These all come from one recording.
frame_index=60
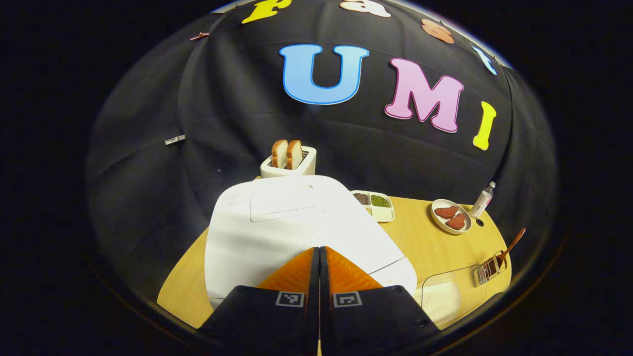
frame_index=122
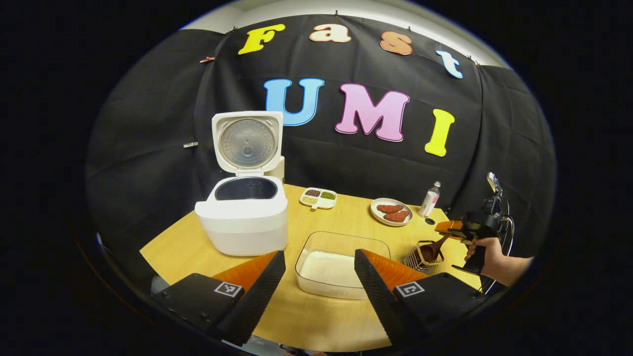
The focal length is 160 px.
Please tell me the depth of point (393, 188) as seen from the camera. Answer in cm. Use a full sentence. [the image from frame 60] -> The camera is separated from point (393, 188) by 63.3 centimeters.
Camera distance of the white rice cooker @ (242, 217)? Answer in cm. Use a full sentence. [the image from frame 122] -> The white rice cooker @ (242, 217) sits 28.7 centimeters from the camera.
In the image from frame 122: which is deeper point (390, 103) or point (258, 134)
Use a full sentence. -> Measured from the camera, the farther of point (390, 103) and point (258, 134) is point (390, 103).
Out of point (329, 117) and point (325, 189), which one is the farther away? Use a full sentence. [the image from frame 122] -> Between point (329, 117) and point (325, 189), the greater distance from the camera belongs to point (325, 189).
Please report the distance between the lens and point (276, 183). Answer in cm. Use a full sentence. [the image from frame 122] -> Judging by eye, point (276, 183) is 51.1 centimeters from the camera.
